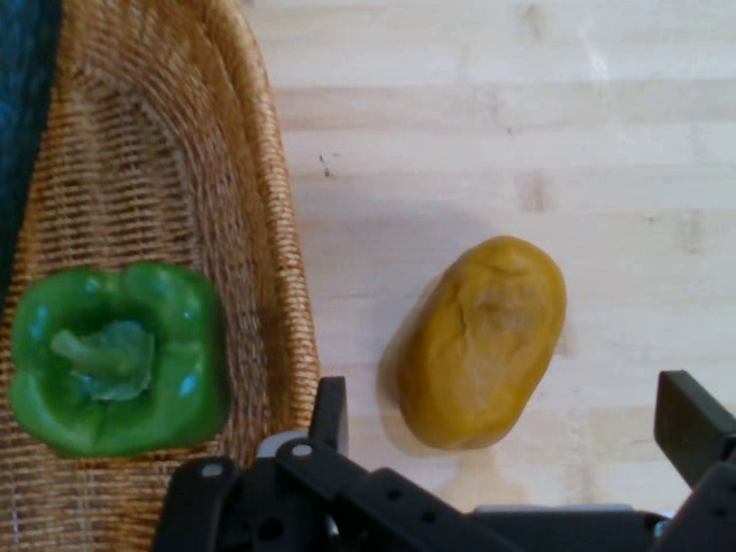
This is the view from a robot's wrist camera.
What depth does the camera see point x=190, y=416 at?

about 23.6 centimetres

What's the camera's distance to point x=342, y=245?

about 33.6 centimetres

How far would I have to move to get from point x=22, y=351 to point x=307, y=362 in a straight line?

about 9.4 centimetres

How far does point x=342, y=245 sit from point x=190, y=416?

about 12.7 centimetres

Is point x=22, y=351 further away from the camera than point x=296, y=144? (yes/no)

no

